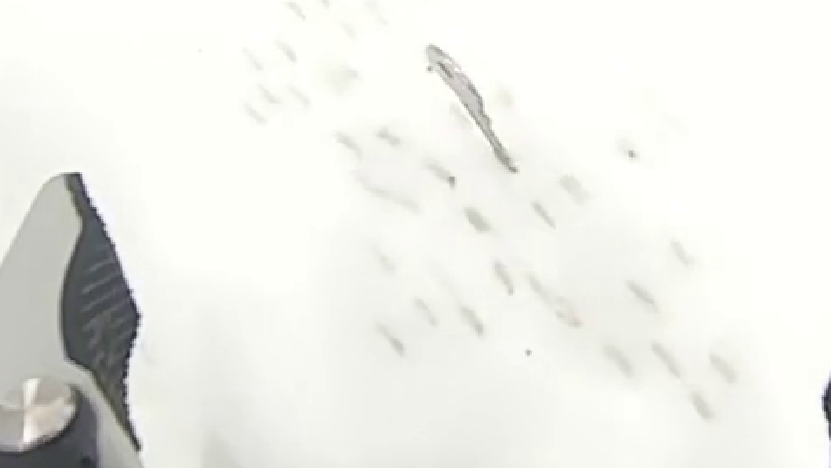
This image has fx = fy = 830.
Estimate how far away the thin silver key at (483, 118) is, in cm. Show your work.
Actual span: about 3.7 cm
Edges: (429, 45), (514, 160)
Span in pixels = sqrt((514 - 429)^2 + (160 - 45)^2) = 143 px
Depth = focal length * actual span / span in pixels = 830 * 3.7 / 143 = 21.5 cm
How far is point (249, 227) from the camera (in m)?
0.20
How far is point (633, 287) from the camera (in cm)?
19.3
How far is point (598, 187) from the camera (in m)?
0.20
